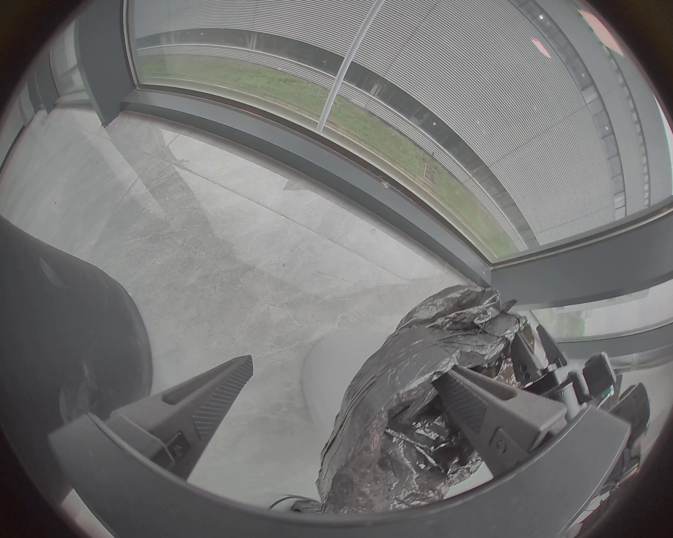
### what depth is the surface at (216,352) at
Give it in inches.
10.5

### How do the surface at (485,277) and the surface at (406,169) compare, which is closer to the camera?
surface at (406,169)

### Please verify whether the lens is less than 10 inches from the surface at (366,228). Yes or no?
no

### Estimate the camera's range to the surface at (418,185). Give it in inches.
16.1

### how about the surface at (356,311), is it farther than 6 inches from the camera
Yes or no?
yes

